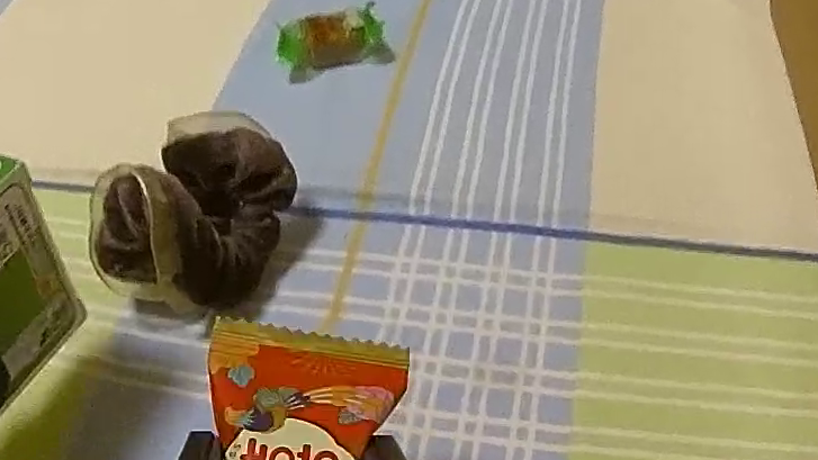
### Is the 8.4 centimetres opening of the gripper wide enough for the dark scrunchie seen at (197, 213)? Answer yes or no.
Yes

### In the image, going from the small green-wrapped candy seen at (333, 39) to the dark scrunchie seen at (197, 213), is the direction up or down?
Down

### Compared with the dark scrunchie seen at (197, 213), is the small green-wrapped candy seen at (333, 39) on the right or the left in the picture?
Right

